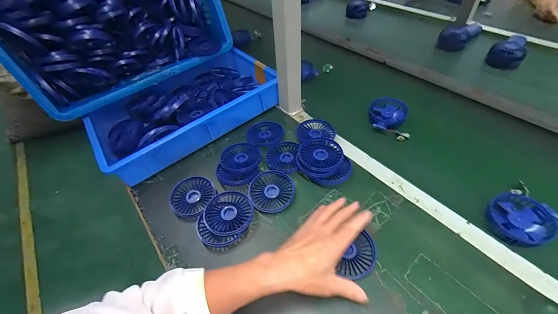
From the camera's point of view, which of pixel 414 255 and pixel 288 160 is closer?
pixel 414 255

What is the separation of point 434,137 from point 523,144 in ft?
0.667

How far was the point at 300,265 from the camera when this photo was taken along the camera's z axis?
328 mm

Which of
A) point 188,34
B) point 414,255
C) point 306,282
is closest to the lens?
point 306,282

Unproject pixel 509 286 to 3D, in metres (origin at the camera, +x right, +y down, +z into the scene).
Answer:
(0.323, 0.181, 0.362)

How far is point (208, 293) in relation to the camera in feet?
1.055

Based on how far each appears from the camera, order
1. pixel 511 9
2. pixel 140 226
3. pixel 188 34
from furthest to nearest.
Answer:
pixel 140 226
pixel 511 9
pixel 188 34

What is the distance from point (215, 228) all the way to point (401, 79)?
2.369 ft

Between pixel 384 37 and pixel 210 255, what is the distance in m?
1.137

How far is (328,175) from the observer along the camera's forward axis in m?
0.497

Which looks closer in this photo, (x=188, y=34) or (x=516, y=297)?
(x=516, y=297)

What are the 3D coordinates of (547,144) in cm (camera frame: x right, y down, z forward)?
(67.6, -3.2, 65.1)

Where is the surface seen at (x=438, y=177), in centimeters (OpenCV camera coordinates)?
(49.5, 6.2, 80.3)

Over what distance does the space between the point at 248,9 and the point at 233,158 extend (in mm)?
1217

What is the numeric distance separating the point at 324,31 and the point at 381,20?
25.3 centimetres

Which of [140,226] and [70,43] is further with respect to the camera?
[140,226]

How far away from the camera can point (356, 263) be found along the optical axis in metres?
0.403

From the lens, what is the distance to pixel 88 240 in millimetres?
1311

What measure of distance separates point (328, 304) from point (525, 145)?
2.278ft

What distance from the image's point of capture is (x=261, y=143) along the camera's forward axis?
577 mm

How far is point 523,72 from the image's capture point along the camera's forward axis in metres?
0.728

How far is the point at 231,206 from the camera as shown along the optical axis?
48.0cm

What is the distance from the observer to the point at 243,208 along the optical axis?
0.478 m
